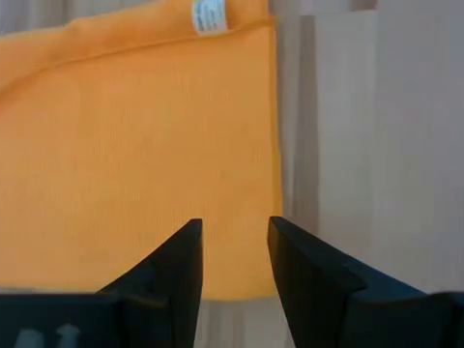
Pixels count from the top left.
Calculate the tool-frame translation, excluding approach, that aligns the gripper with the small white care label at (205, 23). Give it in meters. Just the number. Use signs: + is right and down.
[-0.010, -0.081]
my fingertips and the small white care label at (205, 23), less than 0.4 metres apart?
yep
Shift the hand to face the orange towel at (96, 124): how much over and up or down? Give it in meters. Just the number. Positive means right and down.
[-0.092, -0.013]
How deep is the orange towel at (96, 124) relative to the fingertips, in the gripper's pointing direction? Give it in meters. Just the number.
0.137
